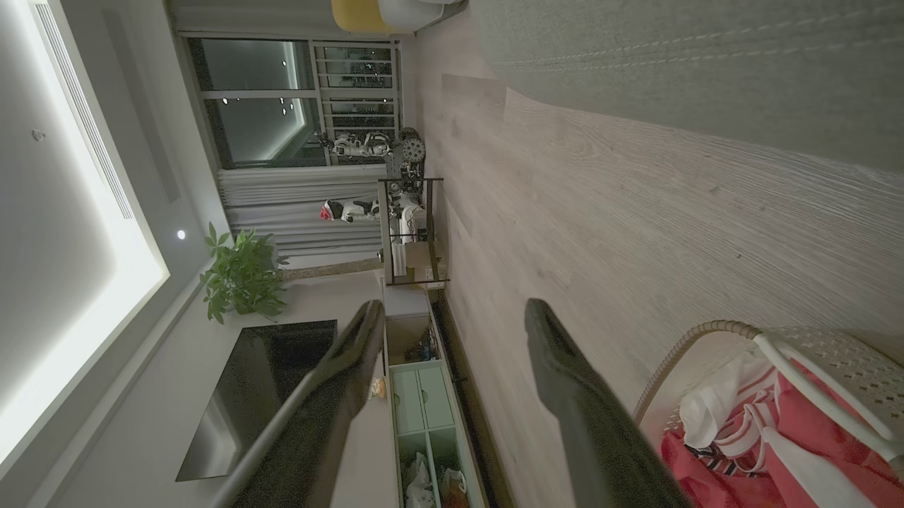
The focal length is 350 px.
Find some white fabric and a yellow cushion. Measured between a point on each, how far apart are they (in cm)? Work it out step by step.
White fabric: at (830, 489), depth ≈ 26.1 cm
Yellow cushion: at (356, 20), depth ≈ 250.6 cm
Difference in the image plane ≈ 210.5 cm
Depth difference = 250.6 − 26.1 = 224.5 cm
Distance = √(difference in the image plane² + depth difference²) = √(210.5² + 224.5²) = 307.8 cm
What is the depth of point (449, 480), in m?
1.678
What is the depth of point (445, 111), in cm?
226.8
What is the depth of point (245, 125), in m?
3.844
